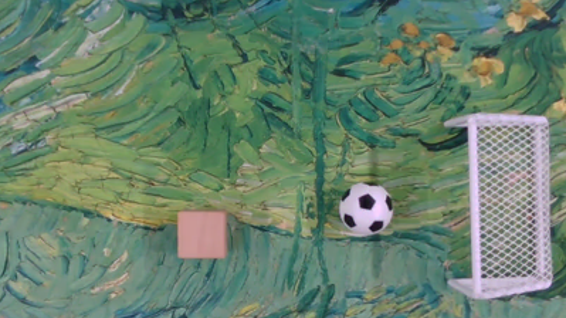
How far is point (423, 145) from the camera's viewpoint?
0.448 meters

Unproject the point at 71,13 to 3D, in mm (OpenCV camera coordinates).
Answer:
(-145, -99, 444)

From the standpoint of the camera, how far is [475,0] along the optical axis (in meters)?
0.453

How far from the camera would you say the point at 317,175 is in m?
0.446

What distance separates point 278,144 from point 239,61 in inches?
2.48

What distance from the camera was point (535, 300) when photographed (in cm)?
44.8

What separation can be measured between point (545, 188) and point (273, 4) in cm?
22.6

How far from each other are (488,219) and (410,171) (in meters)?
0.063

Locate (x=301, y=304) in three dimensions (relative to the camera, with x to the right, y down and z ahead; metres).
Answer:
(0.013, 0.101, 0.442)

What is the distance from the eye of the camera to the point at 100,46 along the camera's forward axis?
0.444 m

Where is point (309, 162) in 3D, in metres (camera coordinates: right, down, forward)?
(0.019, 0.003, 0.446)

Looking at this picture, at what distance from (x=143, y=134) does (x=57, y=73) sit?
72 millimetres

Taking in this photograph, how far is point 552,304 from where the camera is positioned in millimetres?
448

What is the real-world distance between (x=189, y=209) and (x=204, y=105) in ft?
0.238

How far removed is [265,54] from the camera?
1.468 ft

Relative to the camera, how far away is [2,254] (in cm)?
43.6

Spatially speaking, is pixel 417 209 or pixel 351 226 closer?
pixel 351 226

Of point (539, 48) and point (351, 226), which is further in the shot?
point (539, 48)

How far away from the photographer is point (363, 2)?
45.1cm

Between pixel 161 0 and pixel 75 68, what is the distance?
0.246ft
